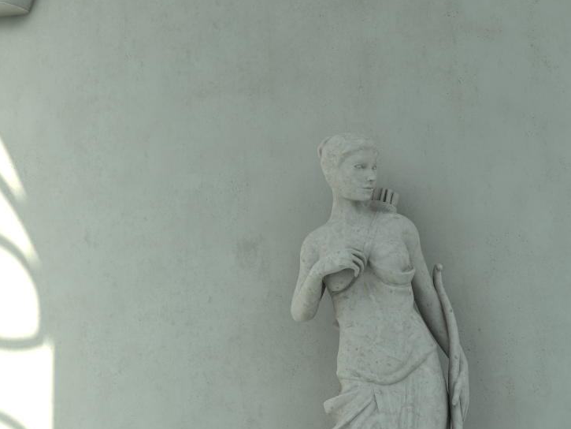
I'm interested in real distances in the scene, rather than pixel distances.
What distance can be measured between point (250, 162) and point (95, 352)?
4.60ft

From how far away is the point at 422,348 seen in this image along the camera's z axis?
3.30 m

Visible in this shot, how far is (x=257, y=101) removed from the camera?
4170mm

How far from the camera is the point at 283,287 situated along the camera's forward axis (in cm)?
396

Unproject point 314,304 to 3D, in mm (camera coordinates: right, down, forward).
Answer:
(143, 441, 3407)

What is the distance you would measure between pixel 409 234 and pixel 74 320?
2.01 metres

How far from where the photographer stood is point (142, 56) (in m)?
4.32

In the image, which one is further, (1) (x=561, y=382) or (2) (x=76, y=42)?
(2) (x=76, y=42)

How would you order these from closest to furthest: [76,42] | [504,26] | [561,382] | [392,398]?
[392,398], [561,382], [504,26], [76,42]

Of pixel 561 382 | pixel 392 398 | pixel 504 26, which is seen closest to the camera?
pixel 392 398

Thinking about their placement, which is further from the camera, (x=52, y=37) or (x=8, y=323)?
(x=52, y=37)

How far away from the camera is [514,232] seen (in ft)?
12.6

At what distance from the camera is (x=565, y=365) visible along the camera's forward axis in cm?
368

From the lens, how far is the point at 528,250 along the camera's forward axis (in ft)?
12.5

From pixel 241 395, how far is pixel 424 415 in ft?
3.63

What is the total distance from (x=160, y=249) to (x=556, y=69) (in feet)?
8.24

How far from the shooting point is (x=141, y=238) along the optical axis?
4124 millimetres

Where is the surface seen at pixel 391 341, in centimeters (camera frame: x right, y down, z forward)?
(50, 60, 329)

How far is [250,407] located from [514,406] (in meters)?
1.43

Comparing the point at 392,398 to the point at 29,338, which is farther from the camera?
the point at 29,338

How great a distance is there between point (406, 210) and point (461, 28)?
44.5 inches

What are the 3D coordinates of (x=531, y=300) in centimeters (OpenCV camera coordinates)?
(134, 47, 376)

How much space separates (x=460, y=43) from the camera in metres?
4.06
